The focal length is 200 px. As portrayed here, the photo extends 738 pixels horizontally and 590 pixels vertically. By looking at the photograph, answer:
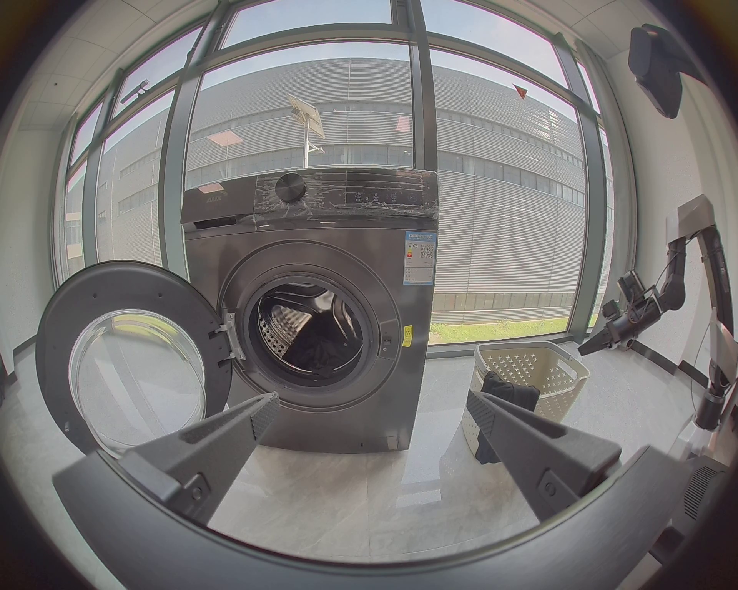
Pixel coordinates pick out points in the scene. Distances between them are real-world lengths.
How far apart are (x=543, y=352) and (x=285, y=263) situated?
94.0 centimetres

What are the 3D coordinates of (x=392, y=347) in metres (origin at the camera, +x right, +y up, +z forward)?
(0.057, -0.126, 0.462)

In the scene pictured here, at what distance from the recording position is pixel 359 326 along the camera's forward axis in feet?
1.618

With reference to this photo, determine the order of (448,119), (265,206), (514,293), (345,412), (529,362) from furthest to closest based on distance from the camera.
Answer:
(514,293) > (448,119) > (529,362) > (345,412) > (265,206)

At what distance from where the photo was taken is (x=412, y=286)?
41.7 centimetres

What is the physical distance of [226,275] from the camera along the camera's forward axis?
15.68 inches

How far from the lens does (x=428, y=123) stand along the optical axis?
742mm

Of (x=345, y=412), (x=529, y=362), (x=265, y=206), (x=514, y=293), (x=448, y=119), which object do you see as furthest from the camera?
(x=514, y=293)

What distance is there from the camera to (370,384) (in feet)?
1.605

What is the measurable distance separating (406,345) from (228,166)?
1316mm

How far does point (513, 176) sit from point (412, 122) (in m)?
0.671

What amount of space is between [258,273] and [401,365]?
0.396 metres

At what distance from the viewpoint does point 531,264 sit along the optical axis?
1056 mm

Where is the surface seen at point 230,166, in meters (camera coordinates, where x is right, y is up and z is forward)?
(-0.798, 0.740, 0.883)

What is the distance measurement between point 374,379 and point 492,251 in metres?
0.993

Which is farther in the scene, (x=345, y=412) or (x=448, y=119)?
(x=448, y=119)

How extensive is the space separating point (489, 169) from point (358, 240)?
3.484ft

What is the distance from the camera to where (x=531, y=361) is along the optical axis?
0.635 meters

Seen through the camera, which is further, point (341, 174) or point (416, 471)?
point (416, 471)

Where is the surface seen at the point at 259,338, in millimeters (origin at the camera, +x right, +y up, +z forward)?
(-299, -120, 500)

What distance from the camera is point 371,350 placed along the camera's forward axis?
463 mm

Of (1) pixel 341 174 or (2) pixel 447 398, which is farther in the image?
(2) pixel 447 398

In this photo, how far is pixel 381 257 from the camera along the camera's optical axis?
0.398 metres
